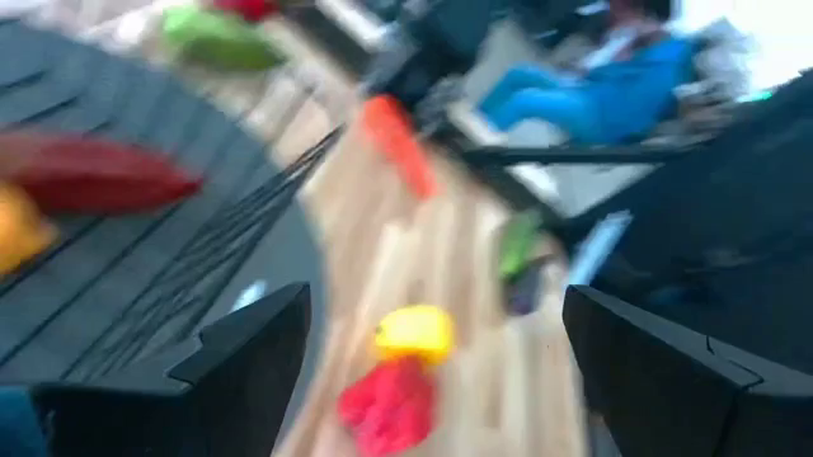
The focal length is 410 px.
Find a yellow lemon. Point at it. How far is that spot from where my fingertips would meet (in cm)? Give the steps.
Where the fingertips would meet: at (447, 304), depth ≈ 11.0 cm
Yellow lemon: at (416, 329), depth ≈ 33.2 cm
Ahead = object depth - fingertip depth = 33.2 - 11.0 = 22.2 cm
Right of the fingertips ≈ -0.5 cm
Down from the fingertips ≈ 5.9 cm
Distance = √(ahead² + right² + down²) = √(22.2² + (-0.5)² + 5.9²) = 23.0 cm
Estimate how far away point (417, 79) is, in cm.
56.5
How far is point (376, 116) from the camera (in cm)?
52.0
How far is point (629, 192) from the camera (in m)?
0.613
